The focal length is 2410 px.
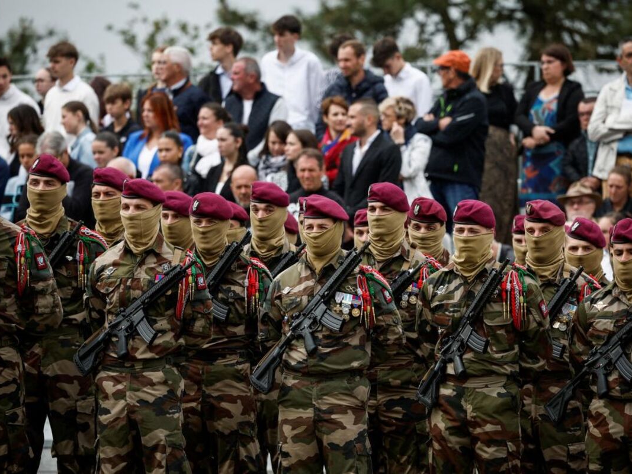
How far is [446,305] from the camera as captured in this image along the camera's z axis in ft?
56.4

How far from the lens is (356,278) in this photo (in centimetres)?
1705

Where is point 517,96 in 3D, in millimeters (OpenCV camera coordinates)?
(2561, -1789, 30673)

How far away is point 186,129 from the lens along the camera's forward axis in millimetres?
28729

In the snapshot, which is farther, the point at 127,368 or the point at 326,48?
the point at 326,48

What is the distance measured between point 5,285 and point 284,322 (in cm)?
211

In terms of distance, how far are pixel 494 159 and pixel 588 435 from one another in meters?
11.7

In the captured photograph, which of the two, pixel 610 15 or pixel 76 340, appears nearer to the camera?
pixel 76 340

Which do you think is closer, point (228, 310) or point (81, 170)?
point (228, 310)

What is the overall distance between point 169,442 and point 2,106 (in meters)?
13.9

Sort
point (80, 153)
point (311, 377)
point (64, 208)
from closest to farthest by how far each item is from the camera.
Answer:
point (311, 377) < point (64, 208) < point (80, 153)

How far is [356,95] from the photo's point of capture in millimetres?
27685

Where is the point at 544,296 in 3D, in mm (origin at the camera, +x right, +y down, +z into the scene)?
(1808, 471, 19068)

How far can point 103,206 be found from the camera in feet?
63.2

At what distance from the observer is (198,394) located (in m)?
18.4

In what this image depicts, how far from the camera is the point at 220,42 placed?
95.9 ft

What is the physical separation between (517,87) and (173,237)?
13092 millimetres

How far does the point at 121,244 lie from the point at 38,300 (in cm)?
76

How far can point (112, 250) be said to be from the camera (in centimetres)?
1748

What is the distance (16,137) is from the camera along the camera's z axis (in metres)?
27.5

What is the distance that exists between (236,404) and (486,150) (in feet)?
35.8

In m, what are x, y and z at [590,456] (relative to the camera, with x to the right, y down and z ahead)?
(1.94, 1.55, 17.02)

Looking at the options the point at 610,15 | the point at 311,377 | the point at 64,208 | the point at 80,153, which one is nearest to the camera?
the point at 311,377
